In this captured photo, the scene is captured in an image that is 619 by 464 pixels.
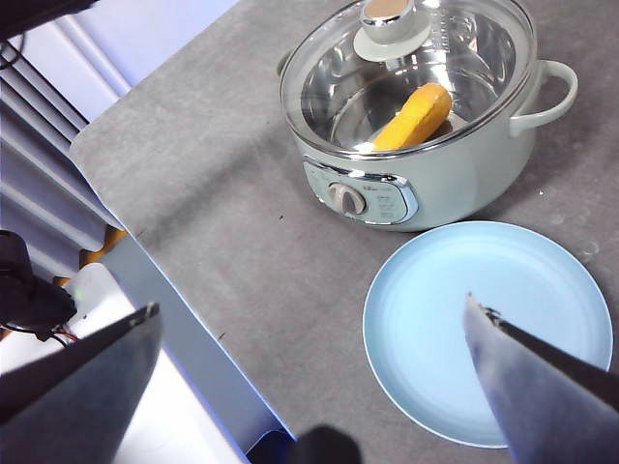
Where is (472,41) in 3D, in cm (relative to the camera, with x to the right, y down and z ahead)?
(15.6, -19.1, 44.1)

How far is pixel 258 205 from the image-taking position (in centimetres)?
56.5

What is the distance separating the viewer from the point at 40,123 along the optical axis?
143.6 cm

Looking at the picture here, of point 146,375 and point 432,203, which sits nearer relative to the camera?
point 146,375

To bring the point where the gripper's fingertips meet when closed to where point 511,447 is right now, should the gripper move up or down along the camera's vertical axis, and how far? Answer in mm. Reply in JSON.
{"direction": "down", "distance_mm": 28}

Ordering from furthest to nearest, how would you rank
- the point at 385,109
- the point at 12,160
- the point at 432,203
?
the point at 12,160 → the point at 385,109 → the point at 432,203

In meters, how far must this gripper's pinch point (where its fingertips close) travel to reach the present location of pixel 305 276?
0.35

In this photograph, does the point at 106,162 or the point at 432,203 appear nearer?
the point at 432,203

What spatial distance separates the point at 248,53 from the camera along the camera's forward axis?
30.27 inches

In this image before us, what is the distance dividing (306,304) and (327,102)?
22.5 centimetres

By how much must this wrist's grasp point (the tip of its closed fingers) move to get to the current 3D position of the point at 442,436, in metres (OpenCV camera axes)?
(0.099, 0.136, 0.211)

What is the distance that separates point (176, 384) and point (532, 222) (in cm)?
40.4

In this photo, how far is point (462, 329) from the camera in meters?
0.40

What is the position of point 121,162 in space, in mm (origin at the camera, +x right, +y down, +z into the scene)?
(-315, -109, 704)

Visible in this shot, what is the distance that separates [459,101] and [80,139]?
2.136 feet

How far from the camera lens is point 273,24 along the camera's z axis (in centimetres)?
79.6

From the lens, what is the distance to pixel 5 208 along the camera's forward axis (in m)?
1.39

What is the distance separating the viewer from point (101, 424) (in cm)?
9.8

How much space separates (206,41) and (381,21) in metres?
0.57

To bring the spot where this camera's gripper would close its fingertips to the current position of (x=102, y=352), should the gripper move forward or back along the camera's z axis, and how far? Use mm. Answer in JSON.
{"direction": "back", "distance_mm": 37}

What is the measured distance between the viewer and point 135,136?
0.73 m

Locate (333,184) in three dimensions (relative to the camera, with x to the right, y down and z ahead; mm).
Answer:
(15, -43, 403)

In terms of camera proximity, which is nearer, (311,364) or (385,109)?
(311,364)

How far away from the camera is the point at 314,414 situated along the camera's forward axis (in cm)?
40.1

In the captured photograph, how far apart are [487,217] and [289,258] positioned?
0.722 ft

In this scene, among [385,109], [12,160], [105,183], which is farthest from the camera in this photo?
[12,160]

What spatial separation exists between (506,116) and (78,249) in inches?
65.98
